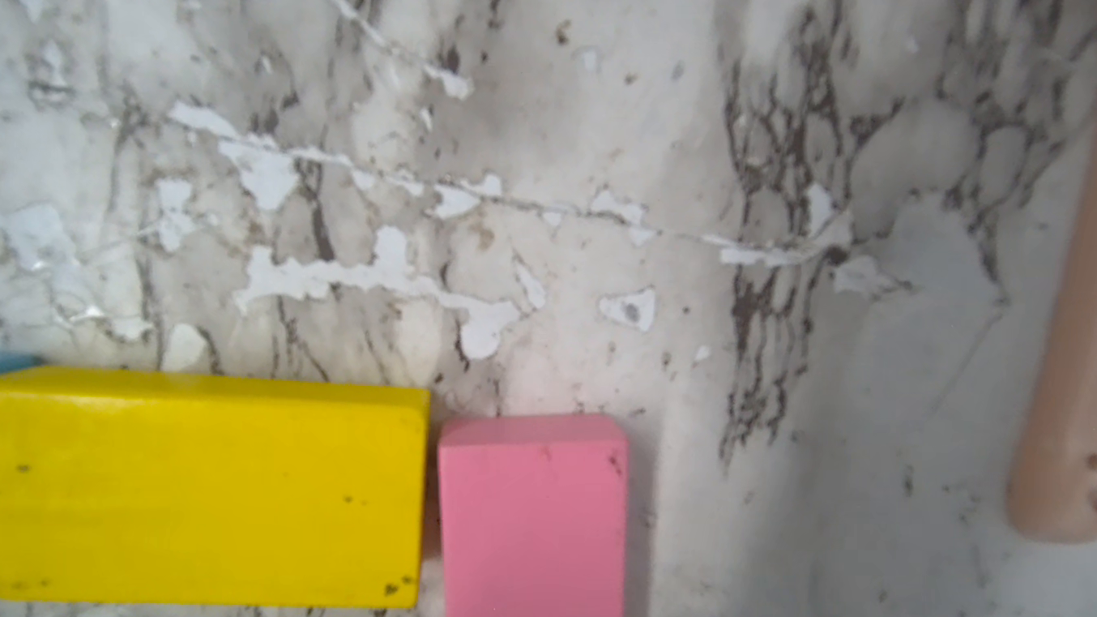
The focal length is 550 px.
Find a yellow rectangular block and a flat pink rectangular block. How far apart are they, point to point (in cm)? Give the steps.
Yellow rectangular block: at (199, 483), depth ≈ 7.6 cm
Flat pink rectangular block: at (534, 576), depth ≈ 8.4 cm
Offset in the image plane ≈ 4.9 cm
Depth offset = 8.4 - 7.6 = 0.8 cm
Straight-line distance = √(offset in the image plane² + depth offset²) = √(4.9² + 0.8²) = 5.0 cm
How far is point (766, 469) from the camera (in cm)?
10.1
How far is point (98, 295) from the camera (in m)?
0.085
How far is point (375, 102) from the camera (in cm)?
8.3
